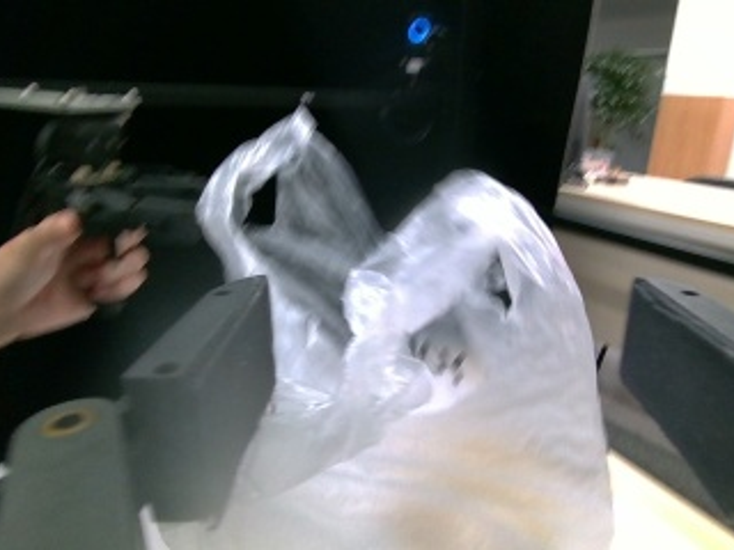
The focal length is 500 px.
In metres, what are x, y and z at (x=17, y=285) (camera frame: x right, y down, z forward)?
(-0.239, 0.007, 0.358)

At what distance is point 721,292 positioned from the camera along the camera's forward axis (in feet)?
4.343

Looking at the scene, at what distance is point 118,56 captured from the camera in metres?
1.141

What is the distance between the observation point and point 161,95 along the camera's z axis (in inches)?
46.95

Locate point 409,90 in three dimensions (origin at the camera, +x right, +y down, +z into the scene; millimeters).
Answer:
(133, -569, 1529)

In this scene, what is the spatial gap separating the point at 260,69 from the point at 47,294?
3.563 ft

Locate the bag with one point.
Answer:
(434, 388)

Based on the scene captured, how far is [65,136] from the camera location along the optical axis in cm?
36.1

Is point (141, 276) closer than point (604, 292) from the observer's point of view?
Yes

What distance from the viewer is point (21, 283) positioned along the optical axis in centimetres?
35.8

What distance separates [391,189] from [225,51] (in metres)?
0.622

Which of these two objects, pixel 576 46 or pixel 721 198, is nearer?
pixel 576 46

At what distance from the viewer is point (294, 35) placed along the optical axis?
4.433 feet

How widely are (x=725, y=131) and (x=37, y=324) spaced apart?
4777 millimetres

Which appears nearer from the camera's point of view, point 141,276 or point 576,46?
point 141,276

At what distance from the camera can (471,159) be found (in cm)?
151.0

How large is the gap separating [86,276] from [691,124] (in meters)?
4.686

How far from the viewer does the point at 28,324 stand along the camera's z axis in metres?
0.387
